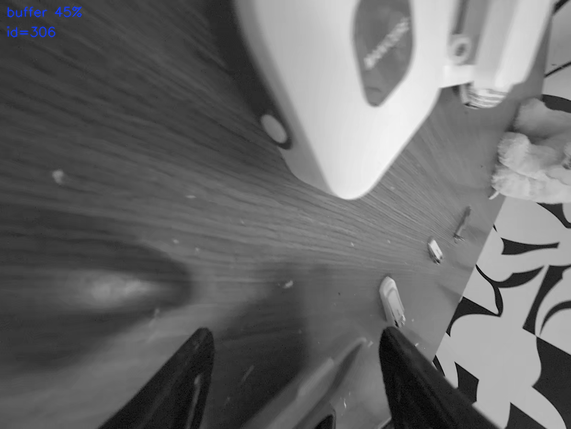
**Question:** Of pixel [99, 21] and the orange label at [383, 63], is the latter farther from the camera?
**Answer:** yes

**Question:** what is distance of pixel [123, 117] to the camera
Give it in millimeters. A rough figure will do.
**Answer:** 72

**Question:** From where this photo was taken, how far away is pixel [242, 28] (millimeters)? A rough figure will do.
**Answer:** 65

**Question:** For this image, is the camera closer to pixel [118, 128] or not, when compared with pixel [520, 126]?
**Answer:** yes

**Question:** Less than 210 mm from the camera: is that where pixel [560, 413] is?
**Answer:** no

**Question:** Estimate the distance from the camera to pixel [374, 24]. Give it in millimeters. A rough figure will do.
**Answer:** 85

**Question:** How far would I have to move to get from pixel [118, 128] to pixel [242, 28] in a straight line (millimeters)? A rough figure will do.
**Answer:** 45

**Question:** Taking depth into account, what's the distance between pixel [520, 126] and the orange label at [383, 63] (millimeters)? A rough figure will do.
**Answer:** 478

